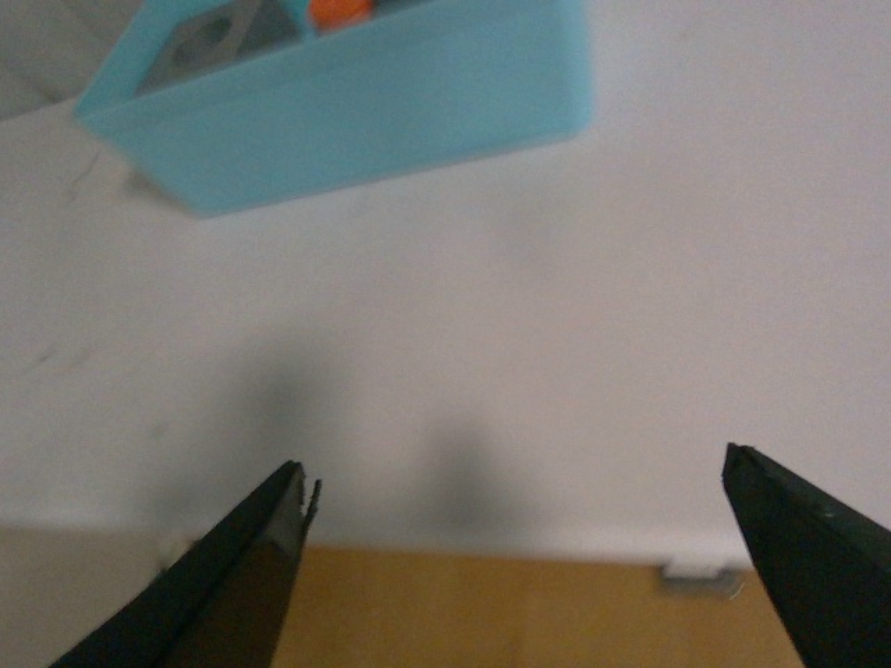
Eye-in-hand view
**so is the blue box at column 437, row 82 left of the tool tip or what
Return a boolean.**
true

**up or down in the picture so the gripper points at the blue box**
up

